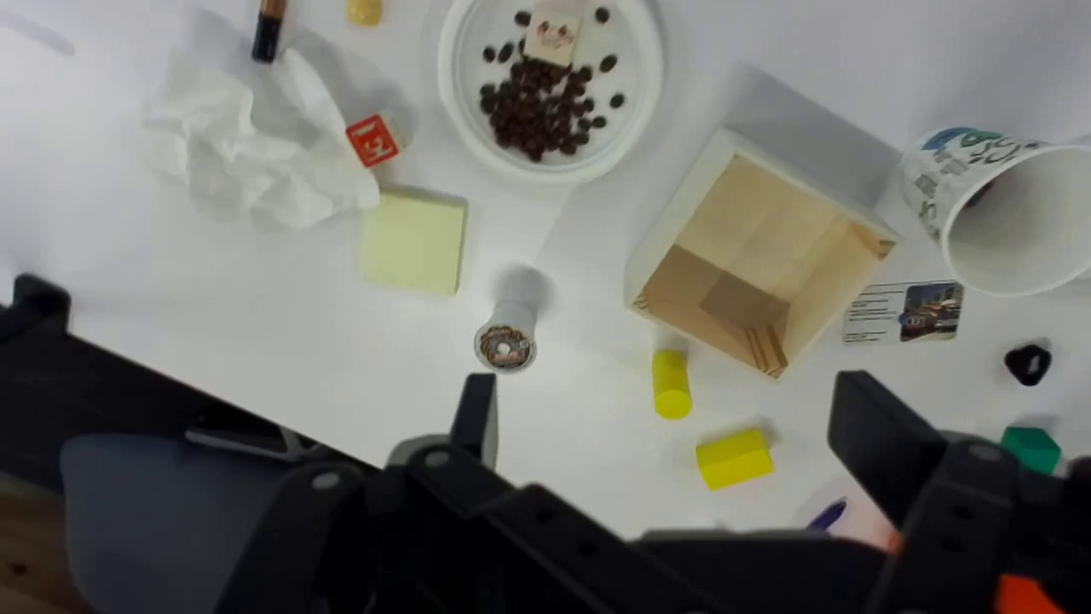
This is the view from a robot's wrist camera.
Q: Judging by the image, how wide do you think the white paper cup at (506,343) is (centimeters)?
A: 4.7
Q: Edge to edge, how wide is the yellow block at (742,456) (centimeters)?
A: 3.9
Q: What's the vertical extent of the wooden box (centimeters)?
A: 7.0
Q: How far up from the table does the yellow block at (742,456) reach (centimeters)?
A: 3.3
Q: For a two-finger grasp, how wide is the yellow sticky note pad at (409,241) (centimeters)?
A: 8.4
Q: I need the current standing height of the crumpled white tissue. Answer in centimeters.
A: 2.0
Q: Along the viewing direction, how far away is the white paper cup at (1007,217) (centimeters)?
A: 39.8
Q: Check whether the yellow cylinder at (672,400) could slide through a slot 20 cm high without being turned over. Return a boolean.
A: True
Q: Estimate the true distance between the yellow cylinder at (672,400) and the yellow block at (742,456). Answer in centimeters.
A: 10.5
